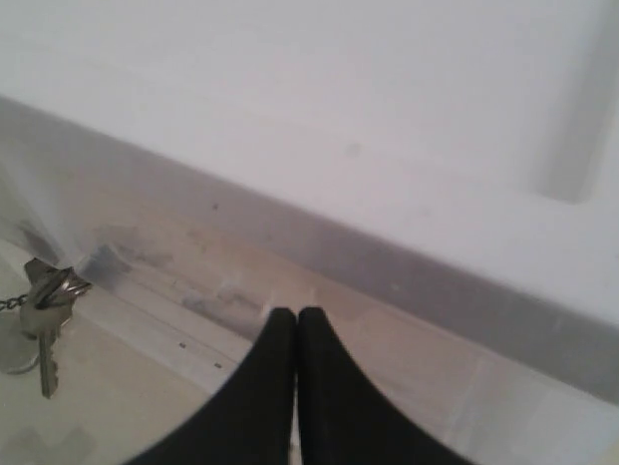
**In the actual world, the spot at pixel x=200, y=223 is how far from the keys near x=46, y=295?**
~12.0 in

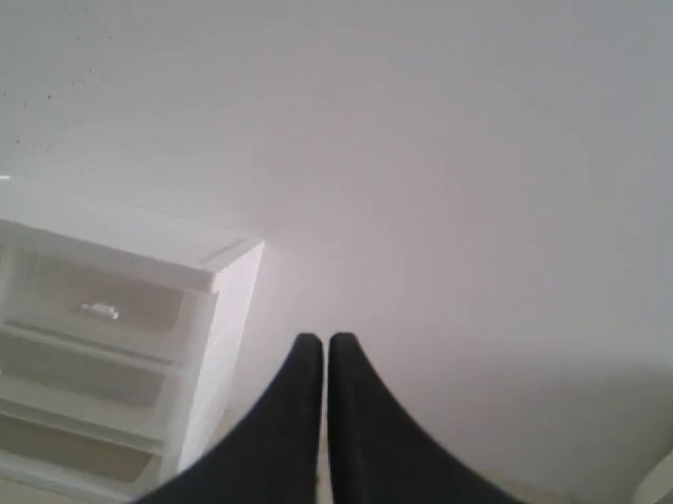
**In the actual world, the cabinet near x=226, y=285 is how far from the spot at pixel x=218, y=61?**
~11.9 in

